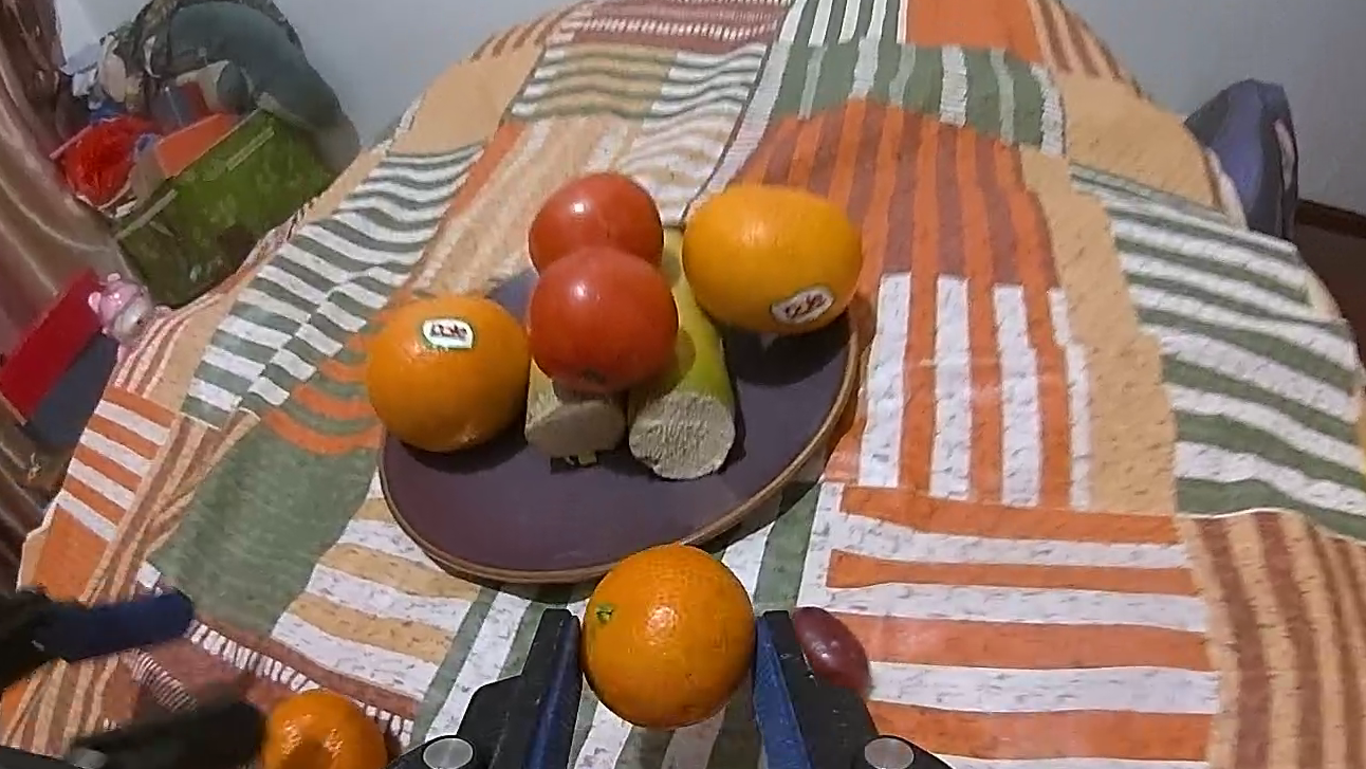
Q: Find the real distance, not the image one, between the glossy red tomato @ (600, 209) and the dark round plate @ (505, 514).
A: 111 mm
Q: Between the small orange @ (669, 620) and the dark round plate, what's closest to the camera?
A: the small orange
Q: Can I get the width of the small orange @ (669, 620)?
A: 30 mm
